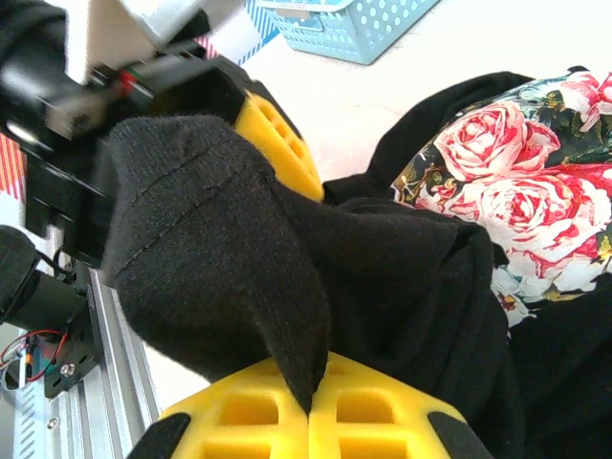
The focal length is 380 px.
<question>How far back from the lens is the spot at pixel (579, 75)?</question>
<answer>about 24.2 centimeters</answer>
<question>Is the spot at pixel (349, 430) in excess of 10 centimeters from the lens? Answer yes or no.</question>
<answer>no</answer>
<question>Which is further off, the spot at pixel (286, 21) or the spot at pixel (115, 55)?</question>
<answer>the spot at pixel (286, 21)</answer>
